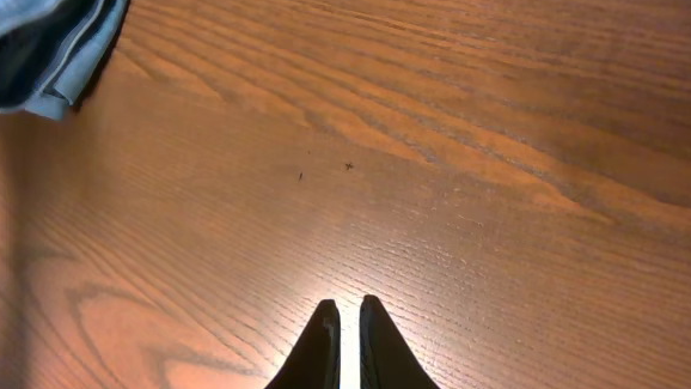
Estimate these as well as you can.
What's the range from the camera to the spot at pixel (x=658, y=254) in inches?
8.2
What's the z-distance of the spot at pixel (x=592, y=72) from the camera in inches?
9.0
If I'm looking through this camera, how far away is the spot at pixel (x=13, y=378) in inches?
14.8
The spot at pixel (x=474, y=48) — depth in inches?
9.9
Distance of the spot at pixel (x=115, y=20) from the lens in inches?
14.5
Who is nearer to the camera, the spot at pixel (x=465, y=233) or the spot at pixel (x=355, y=53)?
spot at pixel (x=465, y=233)
What distance separates the spot at pixel (x=115, y=20) from the spot at pixel (x=465, y=233) in inches?
14.8
Calculate the distance from the spot at pixel (x=13, y=378) to the spot at pixel (x=474, y=48). In inches, please.
19.8
